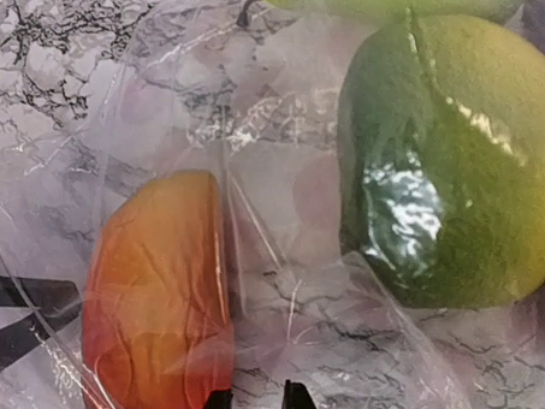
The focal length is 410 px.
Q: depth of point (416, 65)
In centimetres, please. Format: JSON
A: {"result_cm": 7.6}
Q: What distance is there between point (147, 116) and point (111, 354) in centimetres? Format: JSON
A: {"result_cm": 10.0}
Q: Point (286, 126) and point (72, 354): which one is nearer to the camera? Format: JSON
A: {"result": "point (286, 126)"}
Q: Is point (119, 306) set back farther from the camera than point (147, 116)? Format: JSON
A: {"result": false}
